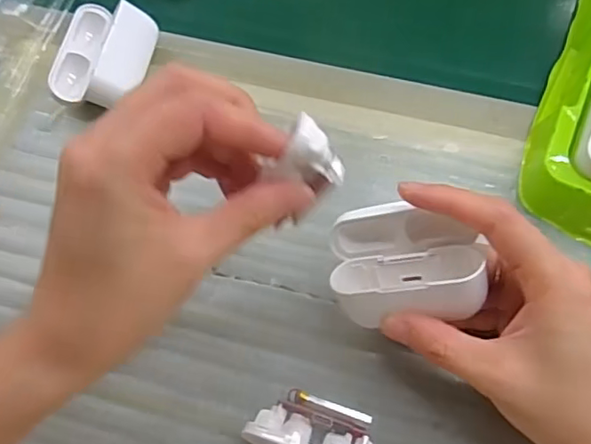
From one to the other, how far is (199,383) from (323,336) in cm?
6.4

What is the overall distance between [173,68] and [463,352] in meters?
0.157

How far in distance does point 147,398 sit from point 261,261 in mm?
86

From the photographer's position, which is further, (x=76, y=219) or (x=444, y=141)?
(x=444, y=141)

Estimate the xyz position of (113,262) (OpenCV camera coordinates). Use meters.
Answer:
(-0.059, 0.013, 0.184)

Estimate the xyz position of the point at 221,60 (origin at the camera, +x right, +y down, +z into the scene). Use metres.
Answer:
(-0.045, -0.099, 0.350)

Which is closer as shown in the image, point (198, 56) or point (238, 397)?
point (238, 397)

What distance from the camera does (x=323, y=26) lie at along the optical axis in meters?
0.383

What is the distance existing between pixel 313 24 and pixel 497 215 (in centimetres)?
21.9

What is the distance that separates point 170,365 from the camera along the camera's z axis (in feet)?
0.915

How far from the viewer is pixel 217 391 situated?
272mm

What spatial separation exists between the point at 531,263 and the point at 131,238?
0.148 metres

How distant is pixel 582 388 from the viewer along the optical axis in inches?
8.24

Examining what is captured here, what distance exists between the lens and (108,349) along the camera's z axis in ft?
0.637

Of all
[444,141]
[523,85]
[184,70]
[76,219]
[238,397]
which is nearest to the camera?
[76,219]

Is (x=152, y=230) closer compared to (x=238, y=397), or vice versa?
(x=152, y=230)

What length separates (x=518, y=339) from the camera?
0.727 ft

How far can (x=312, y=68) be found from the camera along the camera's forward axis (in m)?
0.353

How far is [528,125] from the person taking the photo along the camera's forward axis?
31.6 centimetres

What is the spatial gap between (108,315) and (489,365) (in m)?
0.144

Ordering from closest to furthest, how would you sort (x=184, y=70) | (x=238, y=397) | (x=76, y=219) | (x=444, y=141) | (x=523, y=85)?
1. (x=76, y=219)
2. (x=184, y=70)
3. (x=238, y=397)
4. (x=444, y=141)
5. (x=523, y=85)

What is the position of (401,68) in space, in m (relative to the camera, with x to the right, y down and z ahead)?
(0.070, -0.101, 0.376)

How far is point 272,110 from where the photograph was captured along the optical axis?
33.0 centimetres
